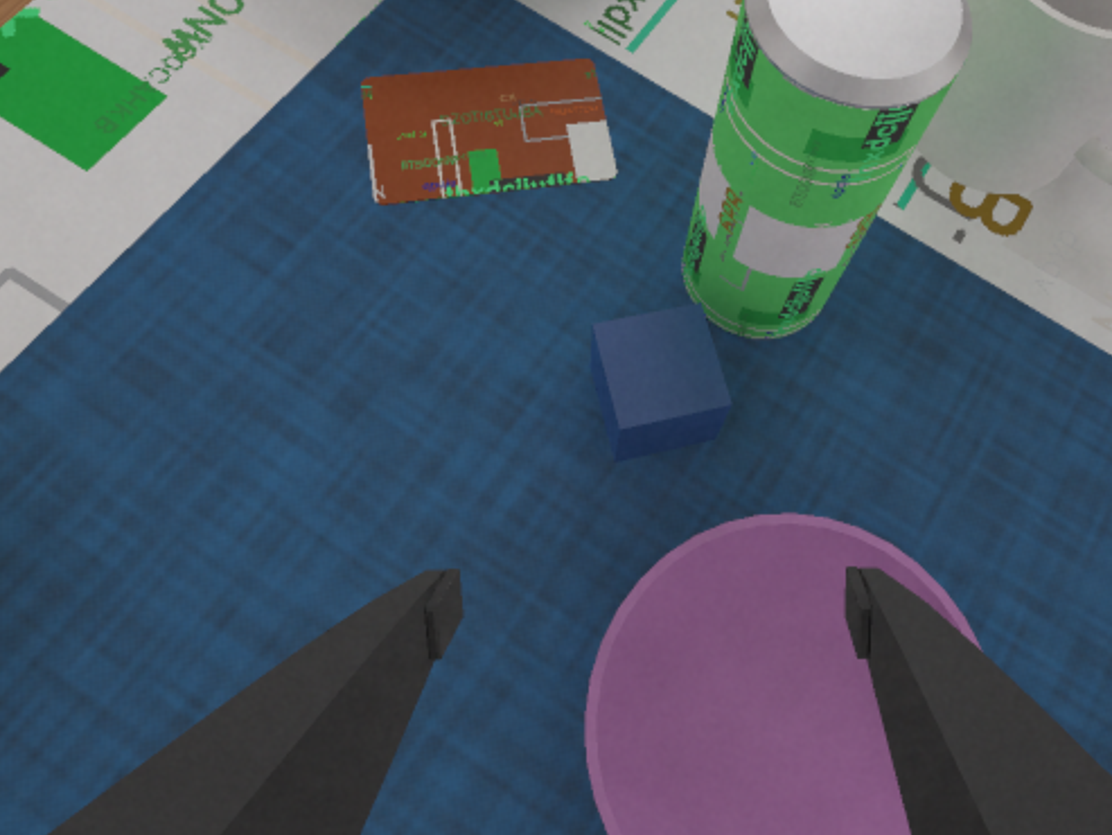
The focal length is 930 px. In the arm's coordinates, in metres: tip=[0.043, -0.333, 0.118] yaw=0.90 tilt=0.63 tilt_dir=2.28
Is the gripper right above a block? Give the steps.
Block: at (657, 382)
Going straight down, the gripper lands at: (620, 649)
Offset right in the image ≈ 0.009 m
Offset up in the image ≈ 0.076 m
Image right, in the arm's axes = (cos(yaw), sin(yaw)) = (cos(0.90), sin(0.90)) = (0.622, 0.783)
Image up, in the arm's axes = (-sin(yaw), cos(yaw)) = (-0.783, 0.622)
Move = offset right × image right + offset up × image up = 0.009 × (0.622, 0.783) + 0.076 × (-0.783, 0.622) = (-0.054, 0.054) m
New position = tip + move = (0.043, -0.333) + (-0.054, 0.054) = (-0.011, -0.279) m
Distance to move = √((-0.054)² + 0.054²) = 0.076 m
Lined up (within 0.02 m)? 0.076 ≥ 0.02, so no
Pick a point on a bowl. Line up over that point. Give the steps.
Bowl: at (759, 743)
Going straight down, the gripper lands at: (620, 649)
Offset right in the image ≈ 0.043 m
Offset up in the image ≈ -0.025 m
Image right, in the arm's axes = (cos(yaw), sin(yaw)) = (cos(0.90), sin(0.90)) = (0.622, 0.783)
Image up, in the arm's axes = (-sin(yaw), cos(yaw)) = (-0.783, 0.622)
Move = offset right × image right + offset up × image up = 0.043 × (0.622, 0.783) + (-0.025) × (-0.783, 0.622) = (0.046, 0.018) m
New position = tip + move = (0.043, -0.333) + (0.046, 0.018) = (0.089, -0.315) m
Distance to move = √(0.046² + 0.018²) = 0.049 m
Lined up to begin with (within 0.02 m)? 0.049 ≥ 0.02, so no
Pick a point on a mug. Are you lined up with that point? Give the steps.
Mug: at (1058, 64)
Going straight down, the gripper lands at: (620, 649)
Offset right in the image ≈ 0.130 m
Offset up in the image ≈ 0.175 m
Image right, in the arm's axes = (cos(yaw), sin(yaw)) = (cos(0.90), sin(0.90)) = (0.622, 0.783)
Image up, in the arm's axes = (-sin(yaw), cos(yaw)) = (-0.783, 0.622)
Move = offset right × image right + offset up × image up = 0.130 × (0.622, 0.783) + 0.175 × (-0.783, 0.622) = (-0.056, 0.211) m
New position = tip + move = (0.043, -0.333) + (-0.056, 0.211) = (-0.013, -0.122) m
Distance to move = √((-0.056)² + 0.211²) = 0.218 m
Lined up (within 0.02 m)? 0.218 ≥ 0.02, so no
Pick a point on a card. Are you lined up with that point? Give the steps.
Card: at (486, 129)
Going straight down, the gripper lands at: (620, 649)
Offset right in the image ≈ -0.053 m
Offset up in the image ≈ 0.185 m
Image right, in the arm's axes = (cos(yaw), sin(yaw)) = (cos(0.90), sin(0.90)) = (0.622, 0.783)
Image up, in the arm's axes = (-sin(yaw), cos(yaw)) = (-0.783, 0.622)
Move = offset right × image right + offset up × image up = -0.053 × (0.622, 0.783) + 0.185 × (-0.783, 0.622) = (-0.178, 0.074) m
New position = tip + move = (0.043, -0.333) + (-0.178, 0.074) = (-0.135, -0.259) m
Distance to move = √((-0.178)² + 0.074²) = 0.193 m
Lined up (within 0.02 m)? 0.193 ≥ 0.02, so no
